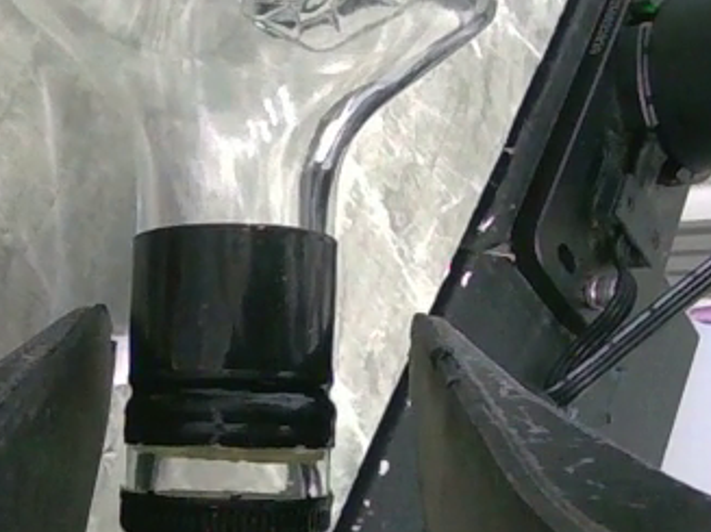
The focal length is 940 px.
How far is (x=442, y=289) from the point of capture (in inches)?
10.21

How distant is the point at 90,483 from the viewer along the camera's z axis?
0.134m

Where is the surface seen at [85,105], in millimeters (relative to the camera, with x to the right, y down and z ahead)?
(-53, -32, 180)

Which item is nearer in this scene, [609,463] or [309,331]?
[609,463]

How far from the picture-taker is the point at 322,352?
0.416 feet

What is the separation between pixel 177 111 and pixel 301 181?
1.9 centimetres

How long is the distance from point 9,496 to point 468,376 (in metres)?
0.053

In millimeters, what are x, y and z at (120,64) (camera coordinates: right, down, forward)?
(-32, -28, 126)

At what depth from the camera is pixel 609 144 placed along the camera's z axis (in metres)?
0.307

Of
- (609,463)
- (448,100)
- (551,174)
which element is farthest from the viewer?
(551,174)

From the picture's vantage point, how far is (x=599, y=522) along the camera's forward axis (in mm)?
71

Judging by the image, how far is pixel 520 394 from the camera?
109mm

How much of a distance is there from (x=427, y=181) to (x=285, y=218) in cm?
13.4

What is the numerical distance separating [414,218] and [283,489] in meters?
0.139

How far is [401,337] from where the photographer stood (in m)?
0.245

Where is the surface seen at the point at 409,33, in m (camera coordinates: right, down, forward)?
(0.007, -0.032, 0.129)

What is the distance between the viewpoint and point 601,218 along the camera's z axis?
11.79 inches

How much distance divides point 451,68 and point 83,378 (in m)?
0.167

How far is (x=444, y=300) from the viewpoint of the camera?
260mm

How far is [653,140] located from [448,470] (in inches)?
9.09

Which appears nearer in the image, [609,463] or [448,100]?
[609,463]

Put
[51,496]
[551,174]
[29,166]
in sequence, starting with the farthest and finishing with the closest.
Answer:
[551,174], [29,166], [51,496]

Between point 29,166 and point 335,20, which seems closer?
point 335,20
